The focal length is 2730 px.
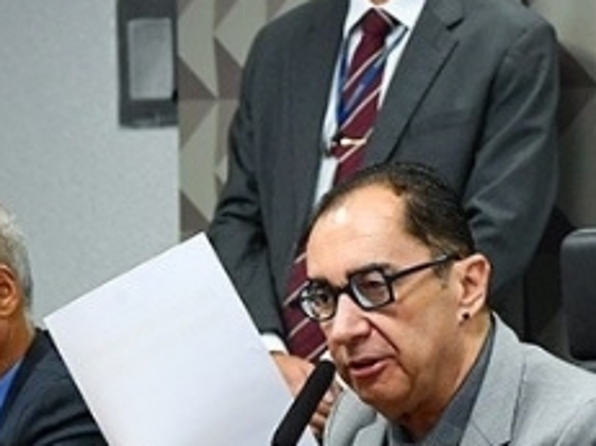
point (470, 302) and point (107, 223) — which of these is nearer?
point (470, 302)

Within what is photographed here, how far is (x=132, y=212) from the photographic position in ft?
18.9

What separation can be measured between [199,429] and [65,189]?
9.72 ft

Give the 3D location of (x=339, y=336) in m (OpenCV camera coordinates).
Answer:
(0.05, 0.12, 2.99)

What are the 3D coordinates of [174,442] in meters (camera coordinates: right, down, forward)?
(-0.14, 0.24, 3.04)

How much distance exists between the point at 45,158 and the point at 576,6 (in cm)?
171

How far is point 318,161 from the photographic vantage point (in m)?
4.63

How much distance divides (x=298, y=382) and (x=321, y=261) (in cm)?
93

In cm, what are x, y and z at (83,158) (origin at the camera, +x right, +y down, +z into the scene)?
(-46, -14, 592)

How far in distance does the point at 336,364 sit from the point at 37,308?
327 centimetres

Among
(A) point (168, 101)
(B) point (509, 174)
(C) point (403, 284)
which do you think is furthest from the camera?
(A) point (168, 101)

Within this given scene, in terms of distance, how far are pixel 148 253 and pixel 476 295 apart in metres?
2.71

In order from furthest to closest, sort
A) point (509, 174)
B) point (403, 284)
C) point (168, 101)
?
point (168, 101)
point (509, 174)
point (403, 284)

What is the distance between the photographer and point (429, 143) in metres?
4.46

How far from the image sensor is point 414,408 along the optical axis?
9.95 feet

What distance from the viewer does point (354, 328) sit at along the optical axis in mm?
2982

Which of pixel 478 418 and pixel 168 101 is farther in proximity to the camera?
pixel 168 101

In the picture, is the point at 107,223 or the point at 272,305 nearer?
the point at 272,305

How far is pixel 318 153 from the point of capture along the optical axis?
15.2ft

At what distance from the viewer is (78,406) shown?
3655 millimetres

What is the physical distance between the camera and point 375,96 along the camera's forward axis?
15.1 ft

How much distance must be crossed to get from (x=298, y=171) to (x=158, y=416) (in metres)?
1.66

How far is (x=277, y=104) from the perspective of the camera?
4750 millimetres
